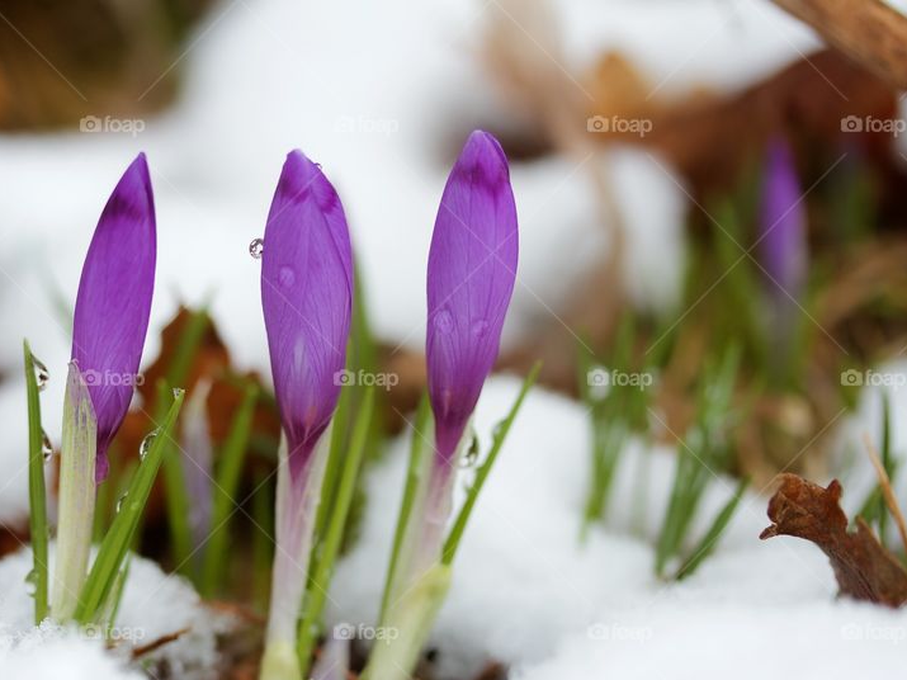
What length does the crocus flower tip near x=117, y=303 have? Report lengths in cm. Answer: 4.6
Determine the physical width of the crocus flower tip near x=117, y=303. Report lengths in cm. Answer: 1.0
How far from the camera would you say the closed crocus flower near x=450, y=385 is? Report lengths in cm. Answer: 26.0
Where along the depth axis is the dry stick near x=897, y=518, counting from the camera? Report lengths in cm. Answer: 27.7
